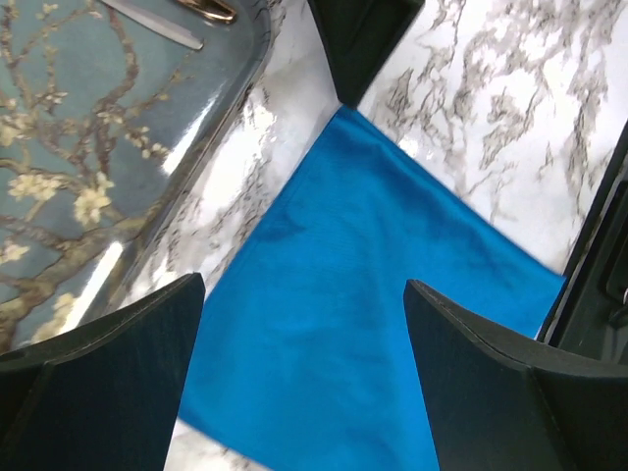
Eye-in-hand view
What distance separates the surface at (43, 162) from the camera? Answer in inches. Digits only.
9.4
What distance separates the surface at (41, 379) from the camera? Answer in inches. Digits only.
2.5
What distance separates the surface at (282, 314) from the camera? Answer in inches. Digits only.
10.9
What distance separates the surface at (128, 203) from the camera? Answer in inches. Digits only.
9.9
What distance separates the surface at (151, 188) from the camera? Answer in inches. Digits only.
10.0
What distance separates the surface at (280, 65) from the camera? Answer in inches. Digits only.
11.1
